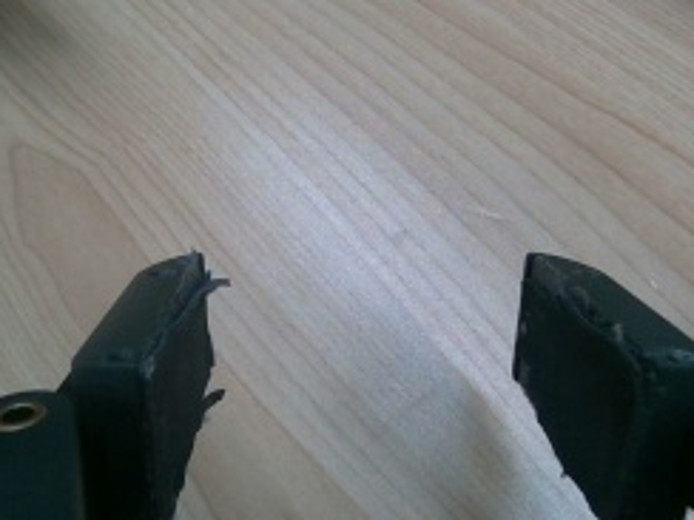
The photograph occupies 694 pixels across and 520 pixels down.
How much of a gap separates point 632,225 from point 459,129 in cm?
4.8

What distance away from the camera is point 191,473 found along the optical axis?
0.129m

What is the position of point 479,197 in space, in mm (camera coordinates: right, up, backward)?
(32, 15, -154)

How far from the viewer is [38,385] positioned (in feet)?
0.454

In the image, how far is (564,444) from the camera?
0.290 feet

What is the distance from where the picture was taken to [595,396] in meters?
0.079

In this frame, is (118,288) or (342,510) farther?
(118,288)

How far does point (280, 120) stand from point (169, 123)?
0.031m

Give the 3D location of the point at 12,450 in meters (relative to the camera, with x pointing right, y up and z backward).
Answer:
(-0.034, -0.019, -0.060)

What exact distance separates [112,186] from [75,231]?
0.016 meters

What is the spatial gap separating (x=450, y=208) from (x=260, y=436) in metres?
0.070

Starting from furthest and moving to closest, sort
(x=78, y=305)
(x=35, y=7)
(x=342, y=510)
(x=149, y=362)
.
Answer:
1. (x=35, y=7)
2. (x=78, y=305)
3. (x=342, y=510)
4. (x=149, y=362)

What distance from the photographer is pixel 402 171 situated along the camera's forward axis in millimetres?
158

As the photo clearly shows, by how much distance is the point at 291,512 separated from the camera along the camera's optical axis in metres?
0.124

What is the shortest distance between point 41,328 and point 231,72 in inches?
3.42

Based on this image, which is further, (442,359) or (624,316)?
(442,359)

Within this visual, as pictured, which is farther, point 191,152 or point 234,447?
point 191,152

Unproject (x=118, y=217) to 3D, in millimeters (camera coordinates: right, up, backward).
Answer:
(-59, 11, -157)

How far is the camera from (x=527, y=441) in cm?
12.9

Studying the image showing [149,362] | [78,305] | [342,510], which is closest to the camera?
[149,362]

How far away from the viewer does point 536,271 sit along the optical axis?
0.313 feet

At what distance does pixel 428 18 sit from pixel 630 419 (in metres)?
0.140

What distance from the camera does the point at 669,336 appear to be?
7.4 cm
